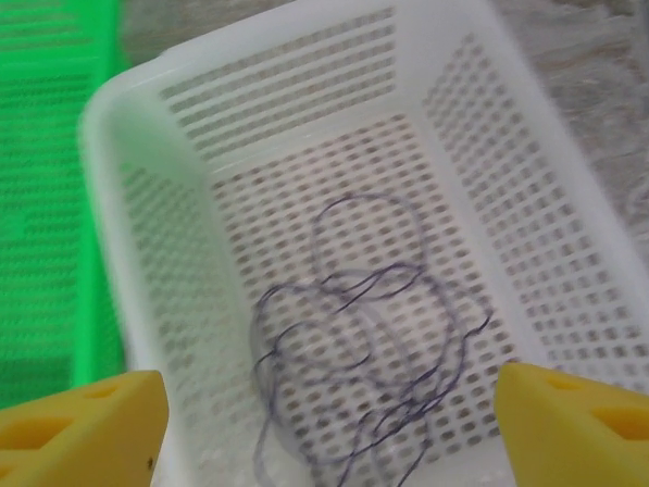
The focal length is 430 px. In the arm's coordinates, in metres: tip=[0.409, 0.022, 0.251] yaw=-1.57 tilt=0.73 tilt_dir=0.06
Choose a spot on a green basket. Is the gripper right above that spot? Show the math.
Green basket: pixel (47, 19)
Where the gripper would land: (346, 363)
Offset right in the picture ≈ -0.239 m
Offset up in the picture ≈ 0.277 m
Picture right, in the arm's axes = (cos(yaw), sin(yaw)) = (cos(-1.57), sin(-1.57)) = (0.001, -1.000)
Picture up, in the arm's axes = (-sin(yaw), cos(yaw)) = (1.000, 0.001)
Move = offset right × picture right + offset up × picture up = -0.239 × (0.001, -1.000) + 0.277 × (1.000, 0.001) = (0.277, 0.239) m
Target = tip + move = (0.409, 0.022) + (0.277, 0.239) = (0.686, 0.261) m
Distance to move = √(0.277² + 0.239²) = 0.366 m
Lined up (within 0.02 m)? 0.366 ≥ 0.02, so no
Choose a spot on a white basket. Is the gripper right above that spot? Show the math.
White basket: pixel (390, 84)
Where the gripper would land: (346, 363)
Offset right in the picture ≈ 0.043 m
Offset up in the picture ≈ 0.212 m
Picture right, in the arm's axes = (cos(yaw), sin(yaw)) = (cos(-1.57), sin(-1.57)) = (0.001, -1.000)
Picture up, in the arm's axes = (-sin(yaw), cos(yaw)) = (1.000, 0.001)
Move = offset right × picture right + offset up × picture up = 0.043 × (0.001, -1.000) + 0.212 × (1.000, 0.001) = (0.212, -0.043) m
Target = tip + move = (0.409, 0.022) + (0.212, -0.043) = (0.621, -0.021) m
Distance to move = √(0.212² + (-0.043)²) = 0.216 m
Lined up (within 0.02 m)? 0.216 ≥ 0.02, so no
